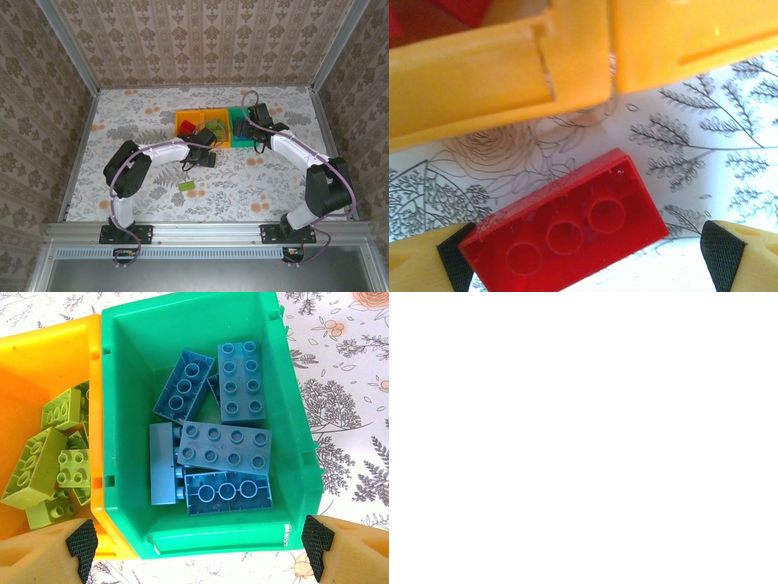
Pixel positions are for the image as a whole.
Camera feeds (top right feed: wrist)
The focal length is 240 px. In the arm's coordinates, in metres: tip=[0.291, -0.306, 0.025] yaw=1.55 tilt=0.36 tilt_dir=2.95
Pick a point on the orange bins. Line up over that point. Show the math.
Orange bins: at (480, 67)
Spot straight below the gripper: (590, 232)
Error right in the picture ≈ -0.026 m
Error up in the picture ≈ 0.056 m
Picture right, in the arm's axes = (cos(yaw), sin(yaw)) = (cos(1.55), sin(1.55)) = (0.021, 1.000)
Picture up, in the arm's axes = (-sin(yaw), cos(yaw)) = (-1.000, 0.021)
Move = error right × picture right + error up × picture up = -0.026 × (0.021, 1.000) + 0.056 × (-1.000, 0.021) = (-0.057, -0.025) m
Goal = tip + move = (0.291, -0.306) + (-0.057, -0.025) = (0.234, -0.331) m
Distance to move = √((-0.057)² + (-0.025)²) = 0.062 m
Already lined up (within 0.02 m)? 0.062 ≥ 0.02, so no
